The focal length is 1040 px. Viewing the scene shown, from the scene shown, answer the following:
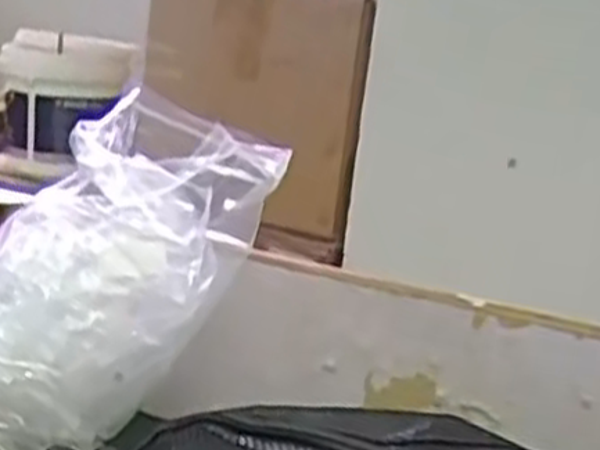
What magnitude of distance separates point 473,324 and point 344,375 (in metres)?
0.095

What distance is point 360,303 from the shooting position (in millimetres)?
647

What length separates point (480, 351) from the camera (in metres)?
0.618

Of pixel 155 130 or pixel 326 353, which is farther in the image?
pixel 155 130

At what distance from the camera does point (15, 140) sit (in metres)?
1.762

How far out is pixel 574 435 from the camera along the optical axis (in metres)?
0.608

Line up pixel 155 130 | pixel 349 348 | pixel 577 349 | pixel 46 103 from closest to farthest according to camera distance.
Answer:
pixel 577 349
pixel 349 348
pixel 155 130
pixel 46 103

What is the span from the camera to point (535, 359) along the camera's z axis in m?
0.605

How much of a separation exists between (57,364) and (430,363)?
22.2cm

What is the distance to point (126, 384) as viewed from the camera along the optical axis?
625 mm

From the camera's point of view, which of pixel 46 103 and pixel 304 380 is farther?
pixel 46 103

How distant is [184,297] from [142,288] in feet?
0.088

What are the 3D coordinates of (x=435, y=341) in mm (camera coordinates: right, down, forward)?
(80, 69, 623)

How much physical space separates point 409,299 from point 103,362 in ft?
0.610

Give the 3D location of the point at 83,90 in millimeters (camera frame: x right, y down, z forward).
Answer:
(-363, -226, 1733)

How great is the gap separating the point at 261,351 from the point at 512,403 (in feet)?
0.542

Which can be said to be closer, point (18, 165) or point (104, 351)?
point (104, 351)

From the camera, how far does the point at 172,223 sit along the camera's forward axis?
0.632 metres

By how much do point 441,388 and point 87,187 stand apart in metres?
0.244

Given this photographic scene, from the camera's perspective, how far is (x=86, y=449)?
0.622 meters

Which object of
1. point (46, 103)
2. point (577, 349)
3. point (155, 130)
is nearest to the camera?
point (577, 349)

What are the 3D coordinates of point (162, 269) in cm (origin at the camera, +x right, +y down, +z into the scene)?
(-8.0, 2.6, 60.4)

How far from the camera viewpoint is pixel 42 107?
67.66 inches
